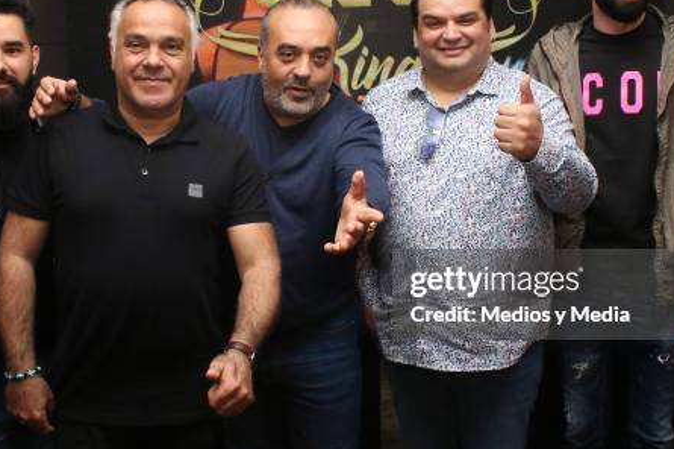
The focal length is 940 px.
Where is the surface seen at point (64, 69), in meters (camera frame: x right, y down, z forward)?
(-1.82, -1.03, 6.19)

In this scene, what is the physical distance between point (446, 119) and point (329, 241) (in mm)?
363

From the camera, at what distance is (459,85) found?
204 cm

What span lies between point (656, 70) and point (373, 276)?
33.0 inches

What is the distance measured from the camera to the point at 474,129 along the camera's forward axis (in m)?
1.99

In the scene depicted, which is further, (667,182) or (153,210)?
(667,182)

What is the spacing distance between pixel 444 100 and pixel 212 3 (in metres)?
2.88

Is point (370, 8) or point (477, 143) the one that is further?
point (370, 8)

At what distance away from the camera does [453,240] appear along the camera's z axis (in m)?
1.97

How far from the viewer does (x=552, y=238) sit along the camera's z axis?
6.82 feet

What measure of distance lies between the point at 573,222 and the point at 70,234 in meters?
1.15

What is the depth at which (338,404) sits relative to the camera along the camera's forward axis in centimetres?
209

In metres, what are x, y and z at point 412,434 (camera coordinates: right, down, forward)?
(0.17, 0.47, 2.12)

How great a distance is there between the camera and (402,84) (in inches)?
83.9

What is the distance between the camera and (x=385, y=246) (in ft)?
6.64

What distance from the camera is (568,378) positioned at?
7.39 feet

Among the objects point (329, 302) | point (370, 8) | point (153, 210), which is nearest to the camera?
point (153, 210)

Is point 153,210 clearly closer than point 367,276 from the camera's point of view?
Yes

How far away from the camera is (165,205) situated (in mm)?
1714

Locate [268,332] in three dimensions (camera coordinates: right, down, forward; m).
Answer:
(-0.13, 0.21, 1.83)

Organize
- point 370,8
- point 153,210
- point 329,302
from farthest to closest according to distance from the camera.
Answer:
point 370,8 → point 329,302 → point 153,210

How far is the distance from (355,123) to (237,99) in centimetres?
29

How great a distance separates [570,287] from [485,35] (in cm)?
63
